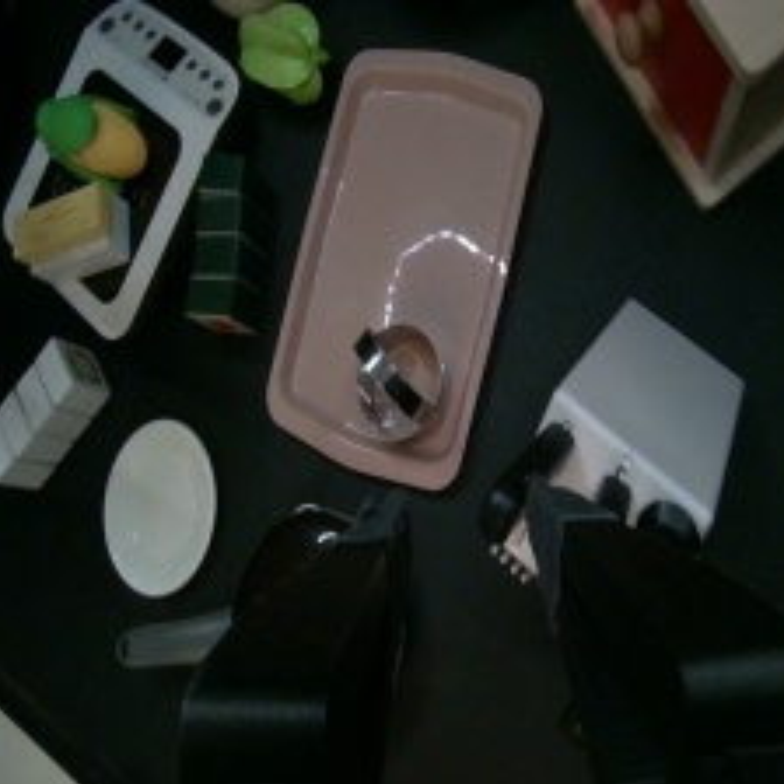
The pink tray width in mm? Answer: I'd estimate 147 millimeters.
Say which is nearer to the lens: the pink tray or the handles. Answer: The nearer one is the handles.
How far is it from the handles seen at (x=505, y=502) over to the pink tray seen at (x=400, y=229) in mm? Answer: That's roughly 253 millimeters.
